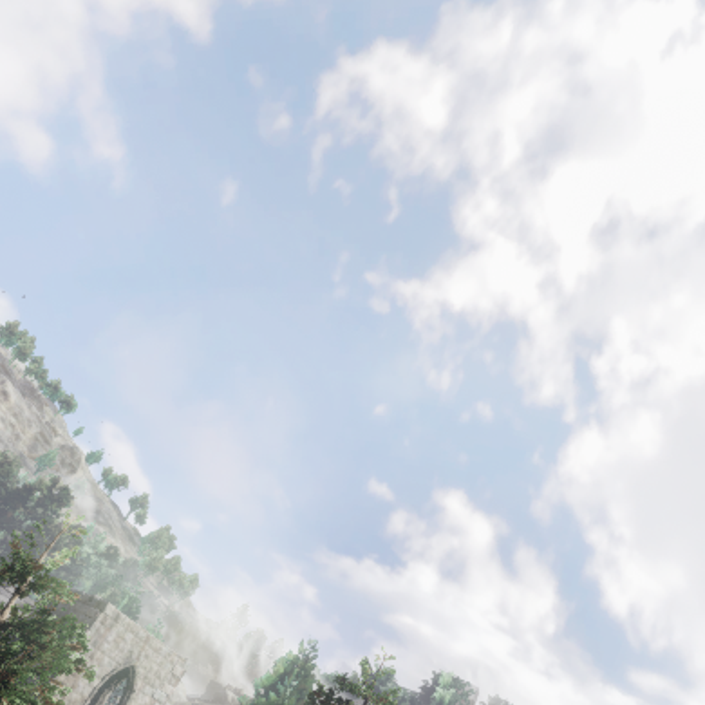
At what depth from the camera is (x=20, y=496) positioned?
2114 inches

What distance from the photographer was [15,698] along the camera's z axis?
32.8 ft

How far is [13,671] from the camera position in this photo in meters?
10.3

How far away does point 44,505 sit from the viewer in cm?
5444
